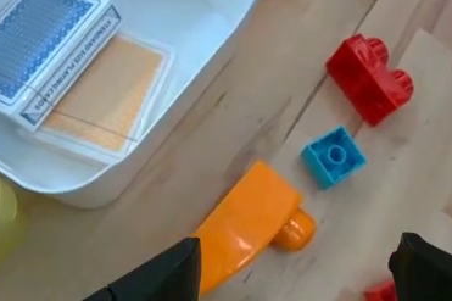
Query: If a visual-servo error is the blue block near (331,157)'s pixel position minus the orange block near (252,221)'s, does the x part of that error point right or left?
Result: Right
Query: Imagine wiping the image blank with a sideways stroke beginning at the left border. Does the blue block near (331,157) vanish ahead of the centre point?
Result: No
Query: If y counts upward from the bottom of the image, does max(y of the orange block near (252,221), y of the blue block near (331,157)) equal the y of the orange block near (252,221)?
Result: No
